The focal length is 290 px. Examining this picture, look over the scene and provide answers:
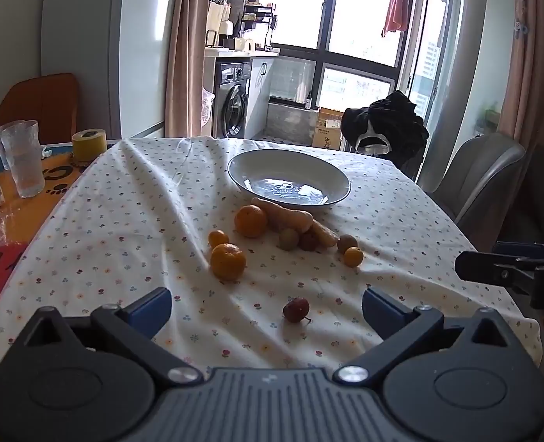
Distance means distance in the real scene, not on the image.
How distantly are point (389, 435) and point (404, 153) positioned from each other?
1.45 metres

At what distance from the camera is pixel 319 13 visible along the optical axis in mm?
2374

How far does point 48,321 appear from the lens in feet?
0.23

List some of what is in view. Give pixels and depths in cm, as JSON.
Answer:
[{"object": "white plate", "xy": [256, 163], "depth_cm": 53.0}, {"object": "grey chair", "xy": [482, 179], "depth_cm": 90.2}, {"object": "yellow tape roll", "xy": [89, 144], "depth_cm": 51.0}, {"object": "small red fruit", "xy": [296, 309], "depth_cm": 27.4}]

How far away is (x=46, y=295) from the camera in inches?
9.62

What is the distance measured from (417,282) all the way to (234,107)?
6.523ft

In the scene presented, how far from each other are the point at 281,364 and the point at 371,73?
2.99 meters

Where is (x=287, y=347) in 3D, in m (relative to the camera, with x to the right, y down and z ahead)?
(0.015, 0.119, 0.254)

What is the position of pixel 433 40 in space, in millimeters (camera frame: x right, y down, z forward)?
(1315, -1462, 1747)

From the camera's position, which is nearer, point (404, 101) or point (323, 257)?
point (323, 257)

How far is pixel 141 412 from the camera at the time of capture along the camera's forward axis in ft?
0.14

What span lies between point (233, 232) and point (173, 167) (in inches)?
9.10

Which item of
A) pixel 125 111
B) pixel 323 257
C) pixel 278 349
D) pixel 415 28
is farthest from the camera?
pixel 415 28

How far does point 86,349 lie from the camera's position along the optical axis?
0.196 ft

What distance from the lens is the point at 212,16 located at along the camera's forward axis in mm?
1485

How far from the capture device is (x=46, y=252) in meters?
0.29

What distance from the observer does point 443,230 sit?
1.564 ft

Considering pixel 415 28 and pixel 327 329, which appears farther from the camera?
pixel 415 28
